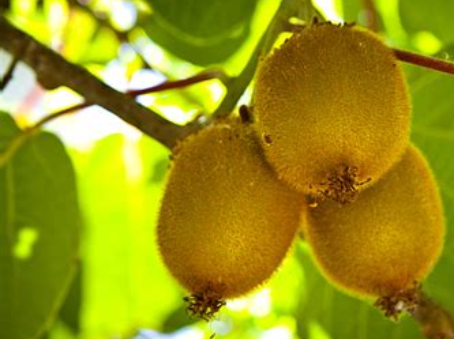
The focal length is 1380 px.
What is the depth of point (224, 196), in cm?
42.5
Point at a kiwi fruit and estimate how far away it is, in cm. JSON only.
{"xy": [224, 215], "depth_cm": 42.3}
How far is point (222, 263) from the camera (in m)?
0.42
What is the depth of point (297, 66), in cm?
42.2
